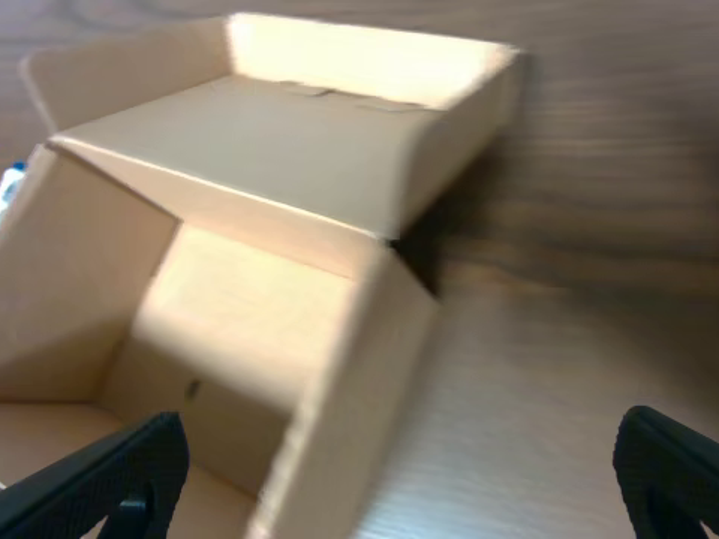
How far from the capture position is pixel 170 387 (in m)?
0.297

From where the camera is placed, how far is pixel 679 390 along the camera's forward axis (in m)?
0.209

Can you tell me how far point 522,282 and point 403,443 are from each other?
0.336ft

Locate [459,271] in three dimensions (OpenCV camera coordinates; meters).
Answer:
(0.054, 0.001, 0.261)

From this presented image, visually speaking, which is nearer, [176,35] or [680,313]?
[680,313]

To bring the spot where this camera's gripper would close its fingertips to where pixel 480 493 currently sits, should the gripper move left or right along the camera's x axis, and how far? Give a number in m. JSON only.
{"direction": "right", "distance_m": 0.050}

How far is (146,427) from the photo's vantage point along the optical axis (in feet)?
0.284

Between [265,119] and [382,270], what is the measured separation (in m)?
0.128

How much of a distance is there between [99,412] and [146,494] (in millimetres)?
247

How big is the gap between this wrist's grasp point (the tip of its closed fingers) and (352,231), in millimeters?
99

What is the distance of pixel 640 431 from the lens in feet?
0.268

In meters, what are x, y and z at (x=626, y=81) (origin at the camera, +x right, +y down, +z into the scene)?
(0.150, -0.105, 0.259)

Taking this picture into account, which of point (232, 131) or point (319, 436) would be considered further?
point (232, 131)

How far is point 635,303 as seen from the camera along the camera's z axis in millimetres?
226

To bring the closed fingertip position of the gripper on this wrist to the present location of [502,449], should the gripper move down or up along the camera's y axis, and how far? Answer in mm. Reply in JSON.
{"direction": "down", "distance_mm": 52}

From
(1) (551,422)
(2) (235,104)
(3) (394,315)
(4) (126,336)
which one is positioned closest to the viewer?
(3) (394,315)

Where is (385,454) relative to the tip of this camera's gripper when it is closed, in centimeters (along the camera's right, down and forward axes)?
(0.7, 5.9, 15.0)

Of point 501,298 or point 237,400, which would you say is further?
point 237,400

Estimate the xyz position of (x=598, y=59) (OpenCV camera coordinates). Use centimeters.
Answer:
(13.8, -12.2, 26.9)

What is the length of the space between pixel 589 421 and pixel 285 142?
0.634 ft

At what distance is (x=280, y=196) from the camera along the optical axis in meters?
0.194

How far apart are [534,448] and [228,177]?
18.5 cm

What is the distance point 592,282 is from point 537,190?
0.191ft

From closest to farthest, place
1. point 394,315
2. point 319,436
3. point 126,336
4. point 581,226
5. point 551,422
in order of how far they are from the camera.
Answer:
1. point 319,436
2. point 394,315
3. point 551,422
4. point 581,226
5. point 126,336

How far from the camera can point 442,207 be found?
27.4 cm

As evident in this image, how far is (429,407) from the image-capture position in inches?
9.67

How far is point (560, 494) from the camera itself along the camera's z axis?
215 mm
